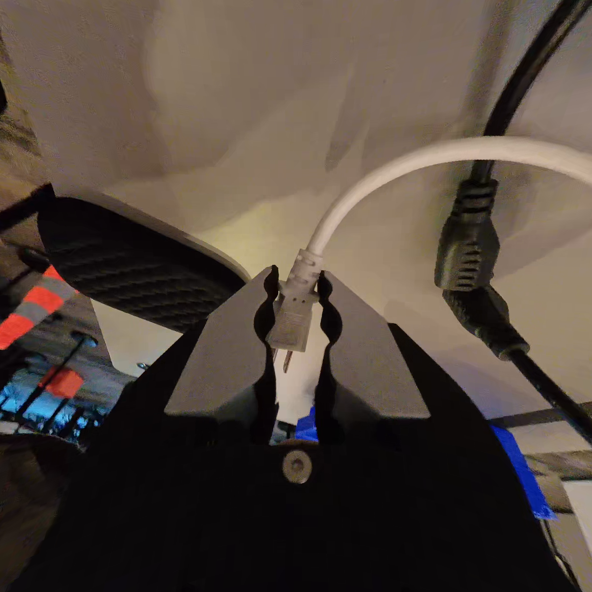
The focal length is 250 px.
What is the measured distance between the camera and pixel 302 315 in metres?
0.125

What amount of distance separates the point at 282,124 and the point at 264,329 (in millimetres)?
112

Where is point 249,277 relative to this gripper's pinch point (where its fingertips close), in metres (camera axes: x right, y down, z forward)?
(-0.044, -0.002, 0.078)

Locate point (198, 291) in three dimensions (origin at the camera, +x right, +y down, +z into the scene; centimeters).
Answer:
(-8.9, -0.4, 22.7)

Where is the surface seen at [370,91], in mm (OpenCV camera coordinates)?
(36, -98, 119)

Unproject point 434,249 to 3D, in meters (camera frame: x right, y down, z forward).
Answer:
(0.098, -0.033, 0.177)

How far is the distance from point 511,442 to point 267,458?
1.652ft

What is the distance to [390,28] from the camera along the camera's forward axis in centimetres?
10.4

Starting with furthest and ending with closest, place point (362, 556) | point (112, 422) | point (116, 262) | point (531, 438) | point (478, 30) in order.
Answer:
point (531, 438)
point (116, 262)
point (478, 30)
point (112, 422)
point (362, 556)

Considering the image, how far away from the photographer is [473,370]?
0.282 m

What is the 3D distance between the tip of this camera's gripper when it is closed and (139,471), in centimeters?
11.8

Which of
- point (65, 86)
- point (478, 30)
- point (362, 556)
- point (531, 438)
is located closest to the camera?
point (362, 556)

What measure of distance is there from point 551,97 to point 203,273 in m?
0.229

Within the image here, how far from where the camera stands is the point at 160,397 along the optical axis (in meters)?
0.066

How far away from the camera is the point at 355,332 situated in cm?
8.9

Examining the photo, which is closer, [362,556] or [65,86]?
[362,556]

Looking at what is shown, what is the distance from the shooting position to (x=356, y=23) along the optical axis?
0.104 metres

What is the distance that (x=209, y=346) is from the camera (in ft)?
0.271

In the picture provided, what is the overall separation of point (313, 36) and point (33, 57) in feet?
0.487

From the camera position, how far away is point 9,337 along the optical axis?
867 millimetres

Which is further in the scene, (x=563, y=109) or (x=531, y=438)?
(x=531, y=438)

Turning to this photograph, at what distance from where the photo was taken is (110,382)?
354.8cm

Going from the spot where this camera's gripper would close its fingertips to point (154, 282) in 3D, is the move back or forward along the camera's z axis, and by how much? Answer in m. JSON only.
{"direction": "forward", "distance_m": 0.075}

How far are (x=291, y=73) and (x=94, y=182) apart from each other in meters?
0.160

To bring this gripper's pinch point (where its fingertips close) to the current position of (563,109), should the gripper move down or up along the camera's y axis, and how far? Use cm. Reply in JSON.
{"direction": "up", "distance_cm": 7.0}

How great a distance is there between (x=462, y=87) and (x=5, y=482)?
488 millimetres
